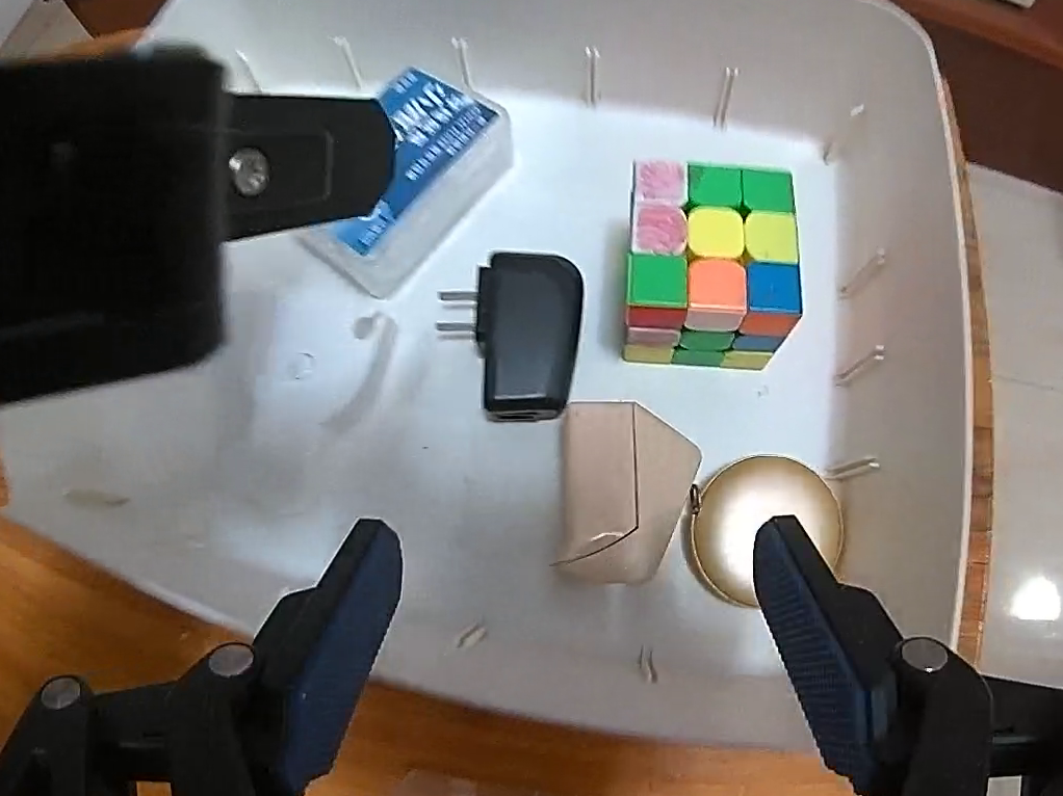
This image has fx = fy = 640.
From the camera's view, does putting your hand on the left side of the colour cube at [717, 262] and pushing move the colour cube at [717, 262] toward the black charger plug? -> No.
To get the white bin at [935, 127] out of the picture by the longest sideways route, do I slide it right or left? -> Left.
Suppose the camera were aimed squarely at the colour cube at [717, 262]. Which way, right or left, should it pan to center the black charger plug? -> Left.
